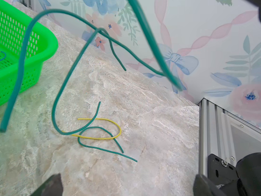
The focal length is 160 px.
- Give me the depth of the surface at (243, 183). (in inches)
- About 9.9 inches
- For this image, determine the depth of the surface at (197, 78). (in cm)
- About 50.3 centimeters
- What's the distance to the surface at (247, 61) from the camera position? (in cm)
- About 42.7 centimeters
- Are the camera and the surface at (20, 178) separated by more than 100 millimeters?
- Yes
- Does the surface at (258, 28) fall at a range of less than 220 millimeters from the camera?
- No
